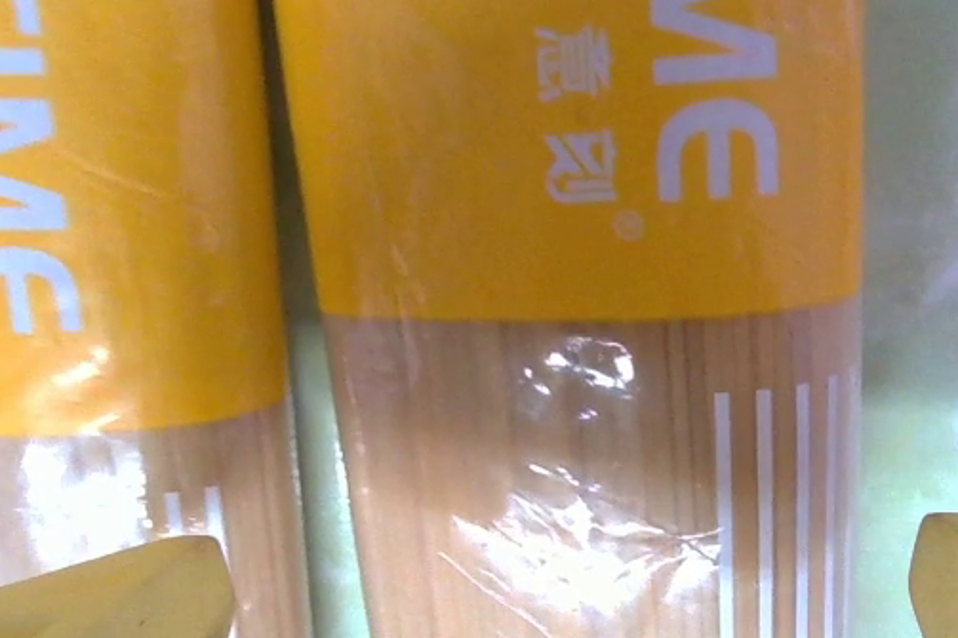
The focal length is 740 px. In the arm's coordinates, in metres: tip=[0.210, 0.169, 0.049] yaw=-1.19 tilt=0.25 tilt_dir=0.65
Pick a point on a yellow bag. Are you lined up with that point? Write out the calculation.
Yellow bag: pixel (566, 98)
Where the gripper would land: (573, 507)
Offset right in the picture ≈ 0.001 m
Offset up in the picture ≈ 0.057 m
Picture right, in the arm's axes = (cos(yaw), sin(yaw)) = (cos(-1.19), sin(-1.19)) = (0.372, -0.928)
Picture up, in the arm's axes = (-sin(yaw), cos(yaw)) = (0.928, 0.372)
Move = offset right × picture right + offset up × picture up = 0.001 × (0.372, -0.928) + 0.057 × (0.928, 0.372) = (0.053, 0.020) m
New position = tip + move = (0.210, 0.169) + (0.053, 0.020) = (0.263, 0.189) m
Length of the move = √(0.053² + 0.020²) = 0.057 m
Lined up (within 0.02 m)? 0.057 ≥ 0.02, so no
